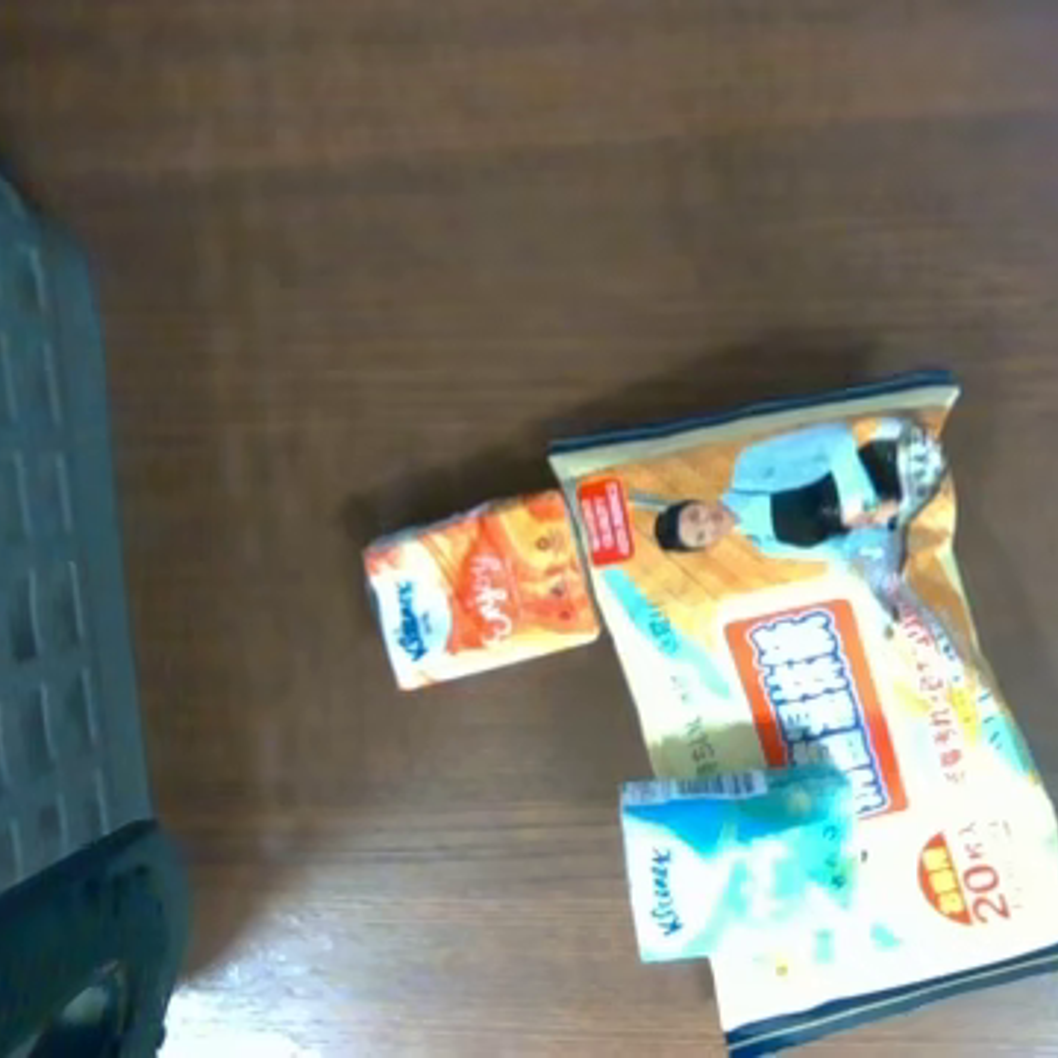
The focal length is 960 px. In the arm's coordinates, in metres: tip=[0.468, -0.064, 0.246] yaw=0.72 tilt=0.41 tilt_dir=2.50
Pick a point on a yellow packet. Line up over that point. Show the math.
Yellow packet: pixel (765, 512)
Spot straight below the gripper: (716, 600)
Gap right in the picture ≈ 0.015 m
Gap up in the picture ≈ 0.028 m
Picture right, in the arm's axes = (cos(yaw), sin(yaw)) = (cos(0.72), sin(0.72)) = (0.752, 0.659)
Picture up, in the arm's axes = (-sin(yaw), cos(yaw)) = (-0.659, 0.752)
Move = gap right × picture right + gap up × picture up = 0.015 × (0.752, 0.659) + 0.028 × (-0.659, 0.752) = (-0.007, 0.031) m
Goal = tip + move = (0.468, -0.064) + (-0.007, 0.031) = (0.461, -0.033) m
Length of the move = √((-0.007)² + 0.031²) = 0.032 m
Lined up before moving (within 0.02 m)? 0.032 ≥ 0.02, so no
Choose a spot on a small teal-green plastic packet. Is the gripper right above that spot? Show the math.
Small teal-green plastic packet: pixel (739, 839)
Spot straight below the gripper: (716, 600)
Gap right in the picture ≈ 0.008 m
Gap up in the picture ≈ -0.072 m
Picture right, in the arm's axes = (cos(yaw), sin(yaw)) = (cos(0.72), sin(0.72)) = (0.752, 0.659)
Picture up, in the arm's axes = (-sin(yaw), cos(yaw)) = (-0.659, 0.752)
Move = gap right × picture right + gap up × picture up = 0.008 × (0.752, 0.659) + (-0.072) × (-0.659, 0.752) = (0.053, -0.049) m
Goal = tip + move = (0.468, -0.064) + (0.053, -0.049) = (0.521, -0.113) m
Length of the move = √(0.053² + (-0.049)²) = 0.072 m
Lined up (within 0.02 m)? 0.072 ≥ 0.02, so no
